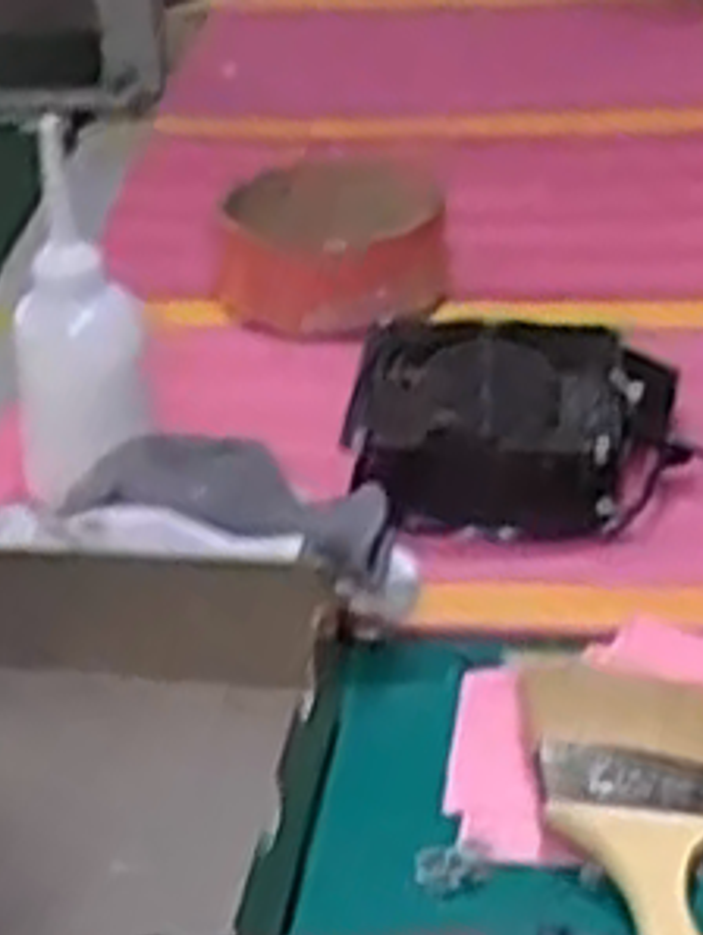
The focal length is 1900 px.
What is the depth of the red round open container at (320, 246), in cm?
101.1
